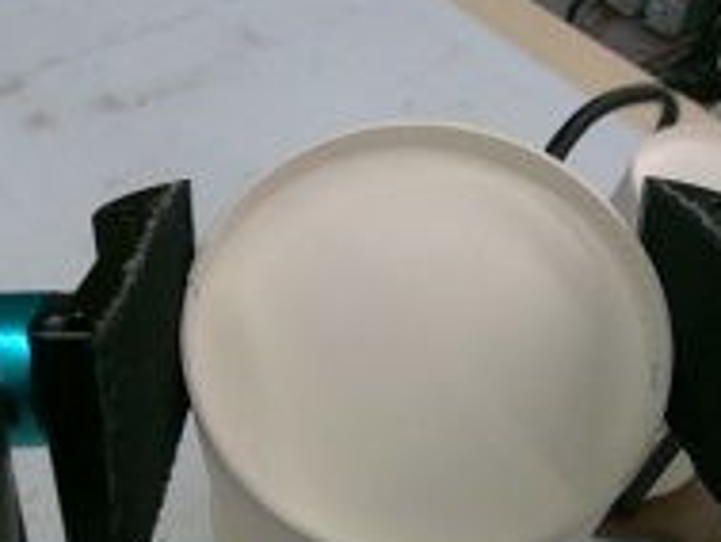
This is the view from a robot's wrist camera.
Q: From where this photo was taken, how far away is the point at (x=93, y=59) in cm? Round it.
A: The camera is 47 cm from the point at (x=93, y=59).
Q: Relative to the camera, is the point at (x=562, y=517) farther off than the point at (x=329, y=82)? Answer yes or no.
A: No
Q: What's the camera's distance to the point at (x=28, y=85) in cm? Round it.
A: 46 cm from the camera.
